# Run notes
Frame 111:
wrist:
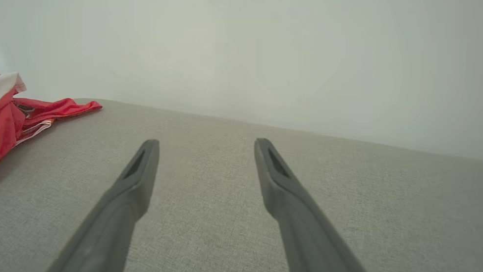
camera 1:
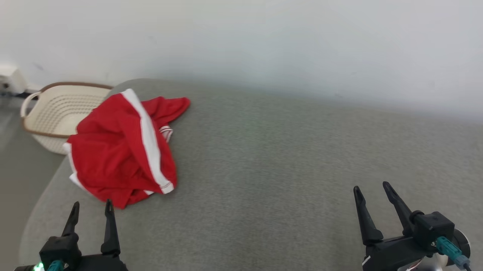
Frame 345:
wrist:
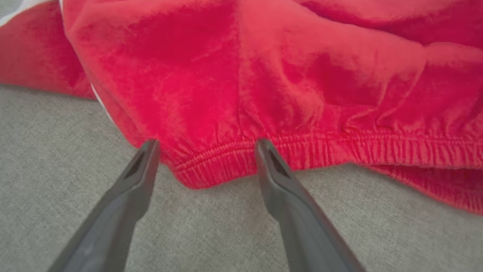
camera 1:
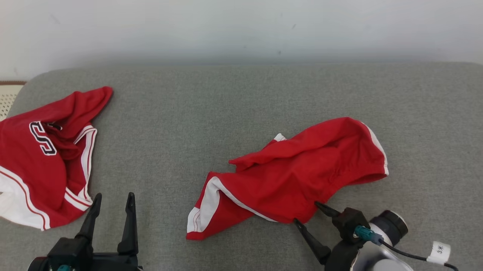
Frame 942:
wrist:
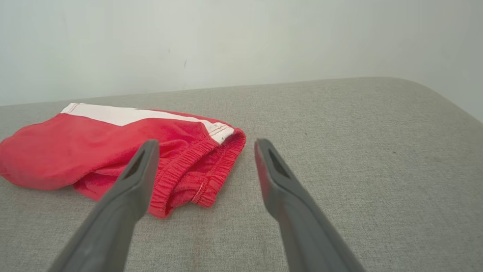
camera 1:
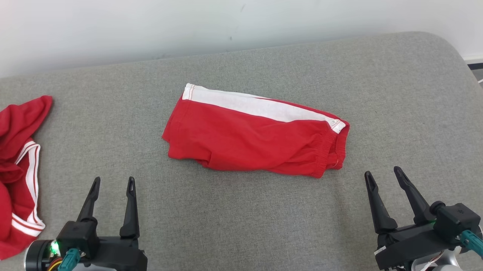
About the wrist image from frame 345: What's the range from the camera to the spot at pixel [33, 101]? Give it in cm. 12.9 cm.
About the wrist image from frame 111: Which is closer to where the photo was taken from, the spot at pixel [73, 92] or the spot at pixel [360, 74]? The spot at pixel [360, 74].
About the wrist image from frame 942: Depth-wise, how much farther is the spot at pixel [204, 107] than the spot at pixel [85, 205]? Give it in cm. 13.9 cm.
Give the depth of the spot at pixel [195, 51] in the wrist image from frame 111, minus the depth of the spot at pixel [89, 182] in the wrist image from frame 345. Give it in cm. 44.8 cm.
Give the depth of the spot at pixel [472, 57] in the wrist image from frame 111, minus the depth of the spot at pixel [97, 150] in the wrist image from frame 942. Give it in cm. 20.7 cm.
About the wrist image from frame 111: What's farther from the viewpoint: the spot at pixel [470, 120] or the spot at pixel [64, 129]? The spot at pixel [470, 120].
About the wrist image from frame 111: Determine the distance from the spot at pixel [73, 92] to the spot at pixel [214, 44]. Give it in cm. 55.8 cm.
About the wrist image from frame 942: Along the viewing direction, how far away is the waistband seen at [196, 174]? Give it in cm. 20.7 cm.
